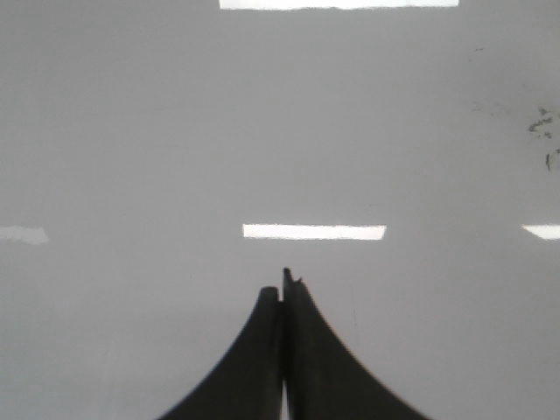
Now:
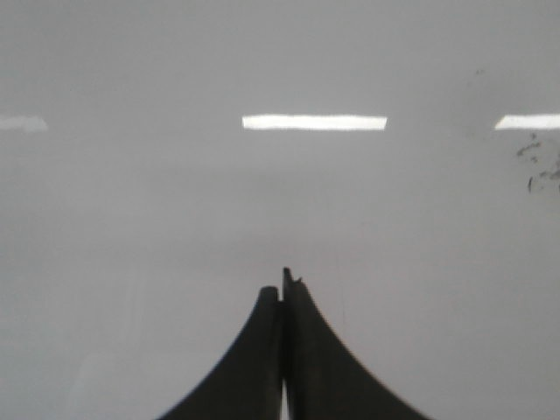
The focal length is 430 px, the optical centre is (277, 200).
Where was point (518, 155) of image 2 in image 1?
[530, 131]
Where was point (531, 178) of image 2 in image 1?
[548, 154]
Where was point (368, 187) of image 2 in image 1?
[374, 162]
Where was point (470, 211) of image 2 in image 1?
[487, 188]
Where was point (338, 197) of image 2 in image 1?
[341, 172]
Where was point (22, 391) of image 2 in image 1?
out of view
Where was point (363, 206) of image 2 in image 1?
[369, 183]
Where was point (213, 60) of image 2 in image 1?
[213, 38]
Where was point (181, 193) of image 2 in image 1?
[171, 168]
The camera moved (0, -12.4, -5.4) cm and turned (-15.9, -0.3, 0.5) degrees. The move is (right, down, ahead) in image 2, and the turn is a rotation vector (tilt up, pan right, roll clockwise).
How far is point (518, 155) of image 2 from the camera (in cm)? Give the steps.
In image 1: (530, 131)
Lens distortion: small
Without the rotation = (530, 131) rotated by (15.9, 0.3, -0.5) degrees = (555, -4)
Parallax in y = -4 - 155 = -159 px
Pixels from centre = -4 - 200 = -204 px
Depth = (focal length * move down - pixels from centre * move ahead) / parallax = (430 * (-12.4) - (-204) * (-5.4)) / (-159) = (-5332 - 1101.6) / (-159) = -6433.6 / (-159) = 40.5 cm
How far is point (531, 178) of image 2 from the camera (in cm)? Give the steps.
In image 1: (548, 154)
Lens distortion: small
Without the rotation = (548, 154) rotated by (15.9, 0.3, -0.5) degrees = (570, 23)
Parallax in y = 23 - 178 = -155 px
Pixels from centre = 23 - 200 = -177 px
Depth = (focal length * move down - pixels from centre * move ahead) / parallax = (430 * (-12.4) - (-177) * (-5.4)) / (-155) = (-5332 - 955.8) / (-155) = -6287.8 / (-155) = 40.6 cm
